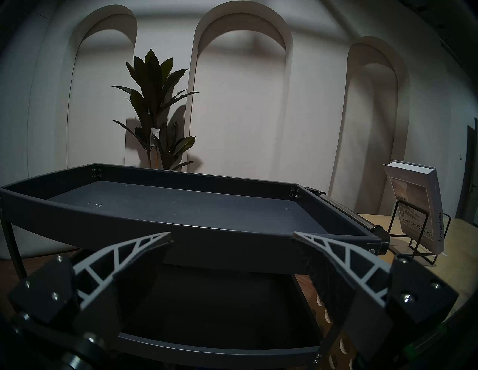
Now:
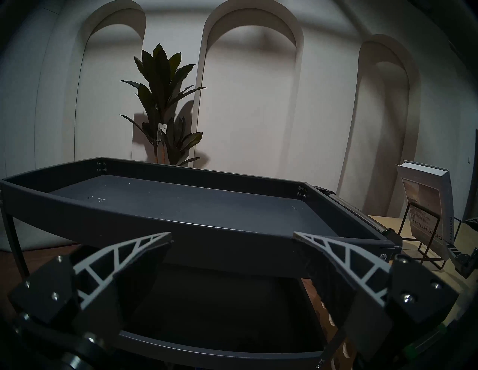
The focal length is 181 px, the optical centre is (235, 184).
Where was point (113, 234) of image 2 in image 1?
[114, 238]
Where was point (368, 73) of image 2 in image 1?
[357, 75]
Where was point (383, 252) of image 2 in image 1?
[370, 247]
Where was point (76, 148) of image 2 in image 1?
[68, 155]
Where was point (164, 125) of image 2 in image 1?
[157, 130]
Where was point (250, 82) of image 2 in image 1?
[242, 86]
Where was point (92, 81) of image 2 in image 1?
[84, 87]
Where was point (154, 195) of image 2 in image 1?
[150, 200]
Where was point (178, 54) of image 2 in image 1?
[170, 60]
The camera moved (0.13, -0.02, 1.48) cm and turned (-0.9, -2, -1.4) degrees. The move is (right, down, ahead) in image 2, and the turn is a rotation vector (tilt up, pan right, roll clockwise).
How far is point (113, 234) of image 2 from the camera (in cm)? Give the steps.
Same point in image 1: (114, 238)
Lens distortion: too large to triangulate
Estimated depth ≈ 21.3 cm
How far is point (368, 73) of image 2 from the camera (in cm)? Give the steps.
Same point in image 1: (357, 75)
Lens distortion: too large to triangulate
Estimated depth ≈ 148.0 cm
